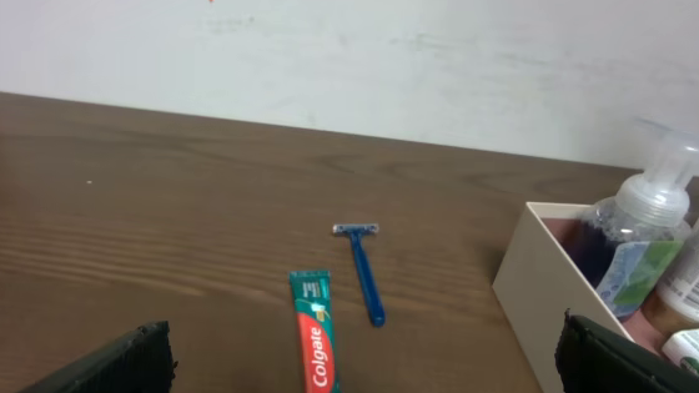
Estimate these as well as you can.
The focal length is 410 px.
**Question:** How far is the spot at [227, 112] beyond the spot at [573, 246] as seen from the camera? Report lengths in cm.
**Answer:** 28.4 cm

**Question:** How far is the spot at [340, 23] beyond the spot at [526, 222] as seen from the camera? Report lengths in cm.
**Answer:** 22.5 cm

**Question:** How far is the spot at [307, 58] beyond the spot at [513, 326] as seen from the camera? Report lengths in cm.
**Answer:** 24.7 cm

**Question:** Depth of the spot at [255, 21] from the viewer? Report lengths in cm.
**Answer:** 54.1 cm

**Question:** Quick check: how far is the spot at [227, 112] from the spot at [255, 21]? Report lengths in cm.
**Answer:** 14.1 cm

